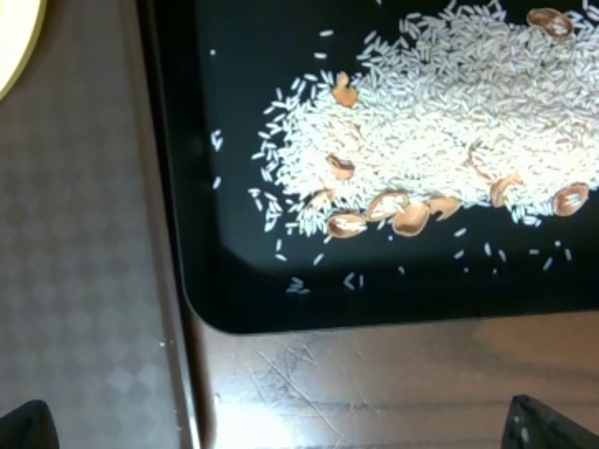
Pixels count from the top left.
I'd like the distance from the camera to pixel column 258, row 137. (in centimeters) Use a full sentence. The distance from the camera to pixel column 258, row 137 is 27.4cm.
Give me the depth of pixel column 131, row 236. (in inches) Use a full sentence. The z-distance from the camera to pixel column 131, row 236 is 11.0in.
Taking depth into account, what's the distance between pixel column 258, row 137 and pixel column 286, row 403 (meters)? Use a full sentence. The vector from pixel column 258, row 137 to pixel column 286, row 403 has a length of 0.141m.
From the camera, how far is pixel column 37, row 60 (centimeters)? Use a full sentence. The estimated depth of pixel column 37, row 60 from the camera is 27.9cm.
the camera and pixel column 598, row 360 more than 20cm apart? Yep
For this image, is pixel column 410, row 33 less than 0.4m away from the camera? Yep
